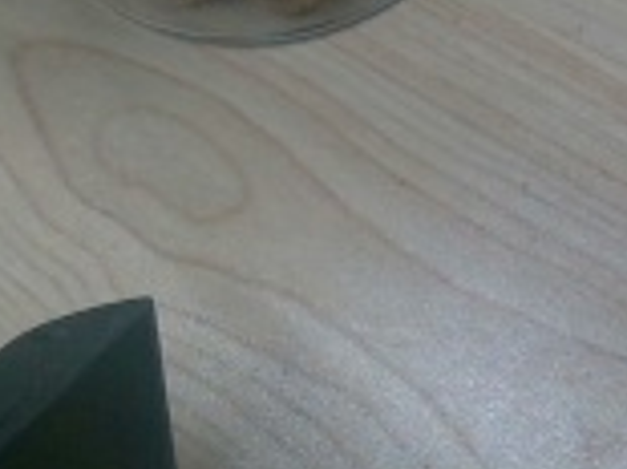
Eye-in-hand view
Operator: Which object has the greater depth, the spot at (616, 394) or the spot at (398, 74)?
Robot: spot at (398, 74)
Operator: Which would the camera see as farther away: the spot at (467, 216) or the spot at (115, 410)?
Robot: spot at (467, 216)
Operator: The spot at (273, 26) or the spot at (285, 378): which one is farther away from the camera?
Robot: spot at (273, 26)
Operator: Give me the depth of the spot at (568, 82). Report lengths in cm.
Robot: 10.5
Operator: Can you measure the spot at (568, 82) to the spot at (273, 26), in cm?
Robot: 3.7
